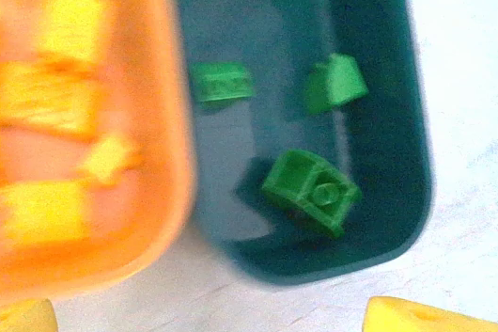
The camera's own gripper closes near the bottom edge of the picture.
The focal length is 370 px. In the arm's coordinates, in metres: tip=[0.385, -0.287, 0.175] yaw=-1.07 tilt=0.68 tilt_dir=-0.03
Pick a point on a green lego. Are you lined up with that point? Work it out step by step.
Green lego: pixel (335, 82)
Going straight down, the gripper lands at: (138, 275)
Gap right in the image ≈ 0.143 m
Gap up in the image ≈ 0.121 m
Image right, in the arm's axes = (cos(yaw), sin(yaw)) = (cos(-1.07), sin(-1.07)) = (0.480, -0.877)
Image up, in the arm's axes = (-sin(yaw), cos(yaw)) = (0.877, 0.480)
Move = gap right × image right + gap up × image up = 0.143 × (0.480, -0.877) + 0.121 × (0.877, 0.480) = (0.175, -0.067) m
New position = tip + move = (0.385, -0.287) + (0.175, -0.067) = (0.560, -0.354) m
Distance to move = √(0.175² + (-0.067)²) = 0.187 m
Lined up (within 0.02 m)? 0.187 ≥ 0.02, so no
